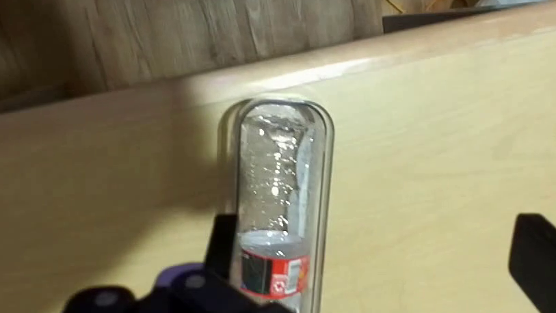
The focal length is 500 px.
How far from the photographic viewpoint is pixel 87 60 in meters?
1.312

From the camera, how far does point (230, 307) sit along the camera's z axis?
0.337 ft

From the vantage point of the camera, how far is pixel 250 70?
0.450 meters

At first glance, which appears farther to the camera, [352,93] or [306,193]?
[352,93]

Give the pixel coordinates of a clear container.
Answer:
[321,197]

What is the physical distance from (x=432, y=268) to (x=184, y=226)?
0.260m

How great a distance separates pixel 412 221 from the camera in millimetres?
500

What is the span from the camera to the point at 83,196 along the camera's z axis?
1.462 feet

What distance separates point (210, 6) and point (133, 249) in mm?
983

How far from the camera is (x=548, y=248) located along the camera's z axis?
0.448 feet

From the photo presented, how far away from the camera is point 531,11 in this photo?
476mm

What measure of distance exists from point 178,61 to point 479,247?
101.2 centimetres

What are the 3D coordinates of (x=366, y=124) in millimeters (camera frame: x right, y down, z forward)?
(83, -30, 469)

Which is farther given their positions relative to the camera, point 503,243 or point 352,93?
point 503,243

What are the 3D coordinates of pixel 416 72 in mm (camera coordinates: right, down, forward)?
(127, -77, 465)

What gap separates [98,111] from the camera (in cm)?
43.3

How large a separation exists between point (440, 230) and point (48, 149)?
1.241 ft

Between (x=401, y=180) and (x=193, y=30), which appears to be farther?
(x=193, y=30)
